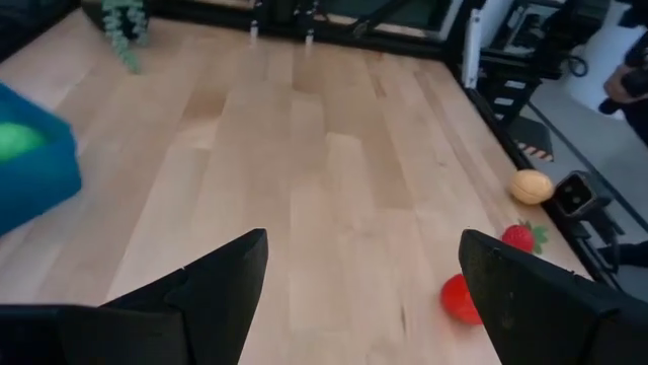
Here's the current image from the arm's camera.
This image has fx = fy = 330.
the red fruit near column 458, row 304 offset from gripper (L/R):
right 10 cm
end effector tip to the red toy strawberry near column 524, row 236 distance:
30 cm
the blue tupperware offset from fingertips along pointing direction:
16 cm
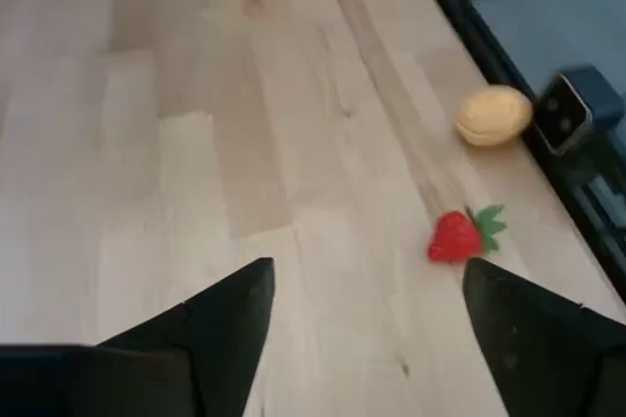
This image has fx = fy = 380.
the red toy strawberry offset from gripper (L/R):
right 7 cm
the red toy strawberry offset from fingertips along pointing direction:
11 cm
